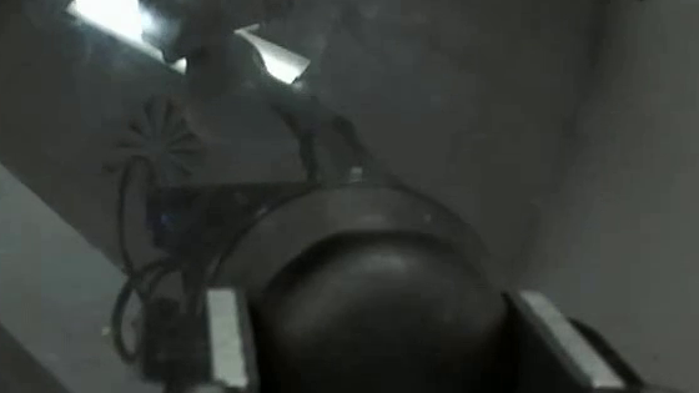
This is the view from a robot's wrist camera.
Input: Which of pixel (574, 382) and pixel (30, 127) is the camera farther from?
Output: Pixel (30, 127).
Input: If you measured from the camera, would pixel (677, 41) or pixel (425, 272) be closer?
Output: Pixel (425, 272).
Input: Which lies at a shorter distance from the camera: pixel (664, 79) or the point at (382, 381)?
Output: The point at (382, 381).
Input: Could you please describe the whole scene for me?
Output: This is a dim, blurry, mostly grey view with a large, dark, rounded shape at the bottom centre and a pale strip on either side of it. Dark cables loop on the left, near a flower-like pattern of slots in a grey surface. Bright white patches stand out near the top left.
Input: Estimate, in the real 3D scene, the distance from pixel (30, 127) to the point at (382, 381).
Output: Approximately 10.4 centimetres.
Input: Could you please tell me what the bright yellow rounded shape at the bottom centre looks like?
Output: The rounded shape at the bottom centre is actually black or very dark, not bright yellow, and it has a smooth, slightly shiny look.
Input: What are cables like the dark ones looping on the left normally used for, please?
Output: Cables like those normally carry electrical power or signals.
